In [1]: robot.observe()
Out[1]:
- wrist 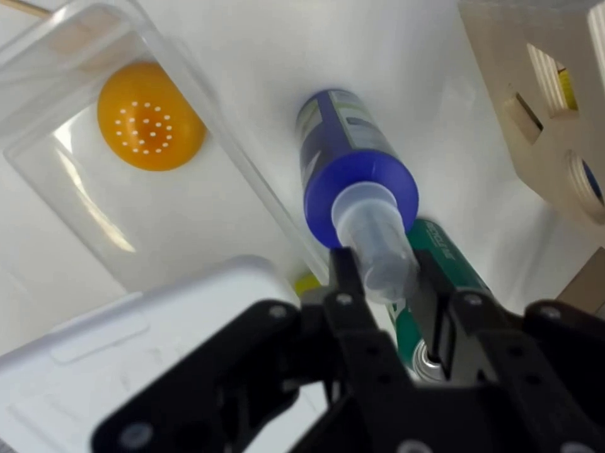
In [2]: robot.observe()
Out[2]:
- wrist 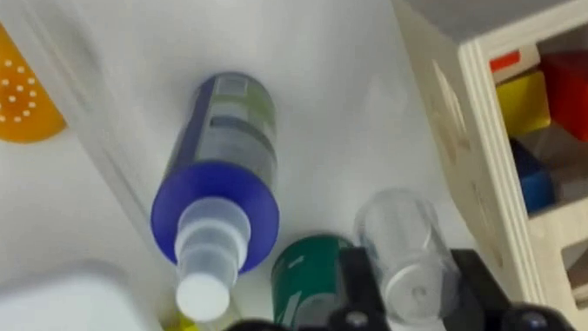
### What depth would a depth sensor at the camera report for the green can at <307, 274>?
0.364 metres.

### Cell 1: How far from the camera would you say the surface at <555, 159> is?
0.268 metres.

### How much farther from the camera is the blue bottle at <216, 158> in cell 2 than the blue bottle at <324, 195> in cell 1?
0.054 metres.

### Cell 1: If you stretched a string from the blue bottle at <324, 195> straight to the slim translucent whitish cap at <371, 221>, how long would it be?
0.032 metres.

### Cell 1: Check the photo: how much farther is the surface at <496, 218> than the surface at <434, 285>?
0.223 metres.

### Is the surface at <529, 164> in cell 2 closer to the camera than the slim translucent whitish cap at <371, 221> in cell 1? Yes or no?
No.

